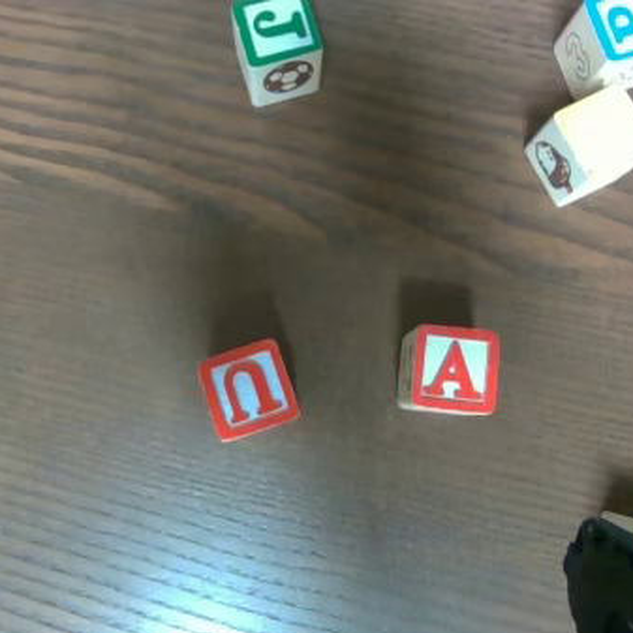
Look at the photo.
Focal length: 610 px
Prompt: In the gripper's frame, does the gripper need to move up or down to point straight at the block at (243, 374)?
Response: Down.

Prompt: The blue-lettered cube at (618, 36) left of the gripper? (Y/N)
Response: N.

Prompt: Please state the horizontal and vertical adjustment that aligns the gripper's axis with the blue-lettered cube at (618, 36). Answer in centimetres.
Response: 13.4 cm right; 7.4 cm up.

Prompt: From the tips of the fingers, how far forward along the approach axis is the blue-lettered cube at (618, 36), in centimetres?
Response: 19.0 cm.

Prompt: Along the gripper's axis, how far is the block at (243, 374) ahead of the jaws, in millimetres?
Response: 120 mm.

